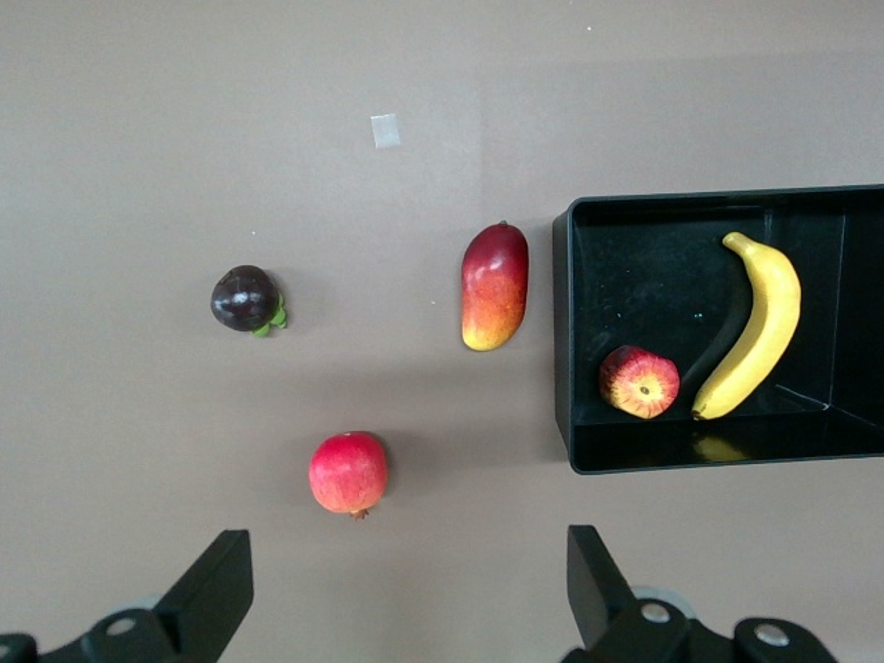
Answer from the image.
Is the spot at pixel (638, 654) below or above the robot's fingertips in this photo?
below
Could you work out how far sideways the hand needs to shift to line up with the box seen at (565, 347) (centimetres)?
11.6 cm to the right
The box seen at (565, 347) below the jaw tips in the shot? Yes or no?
no
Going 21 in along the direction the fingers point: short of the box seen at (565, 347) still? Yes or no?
no
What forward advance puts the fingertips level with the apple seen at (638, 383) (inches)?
13.3 in
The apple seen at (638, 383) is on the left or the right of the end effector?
right
